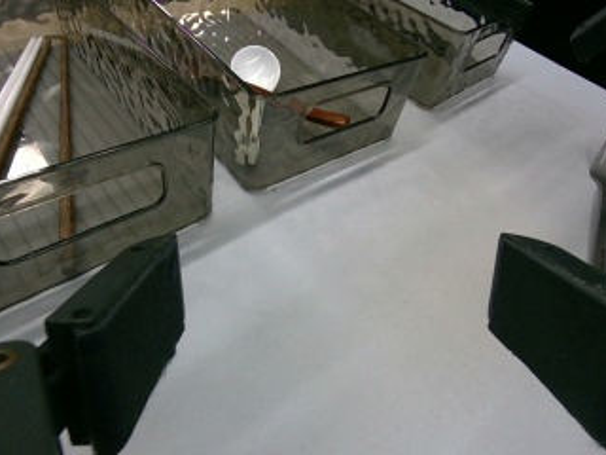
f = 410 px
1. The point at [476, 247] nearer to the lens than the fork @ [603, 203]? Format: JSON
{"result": true}
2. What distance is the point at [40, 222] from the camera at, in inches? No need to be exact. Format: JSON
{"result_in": 9}
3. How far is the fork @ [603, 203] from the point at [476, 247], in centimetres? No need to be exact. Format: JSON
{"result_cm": 15}
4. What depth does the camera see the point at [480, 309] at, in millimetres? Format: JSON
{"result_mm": 255}
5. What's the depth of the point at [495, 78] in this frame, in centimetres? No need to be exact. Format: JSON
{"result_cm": 47}
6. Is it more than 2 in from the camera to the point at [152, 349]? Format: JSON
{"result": true}
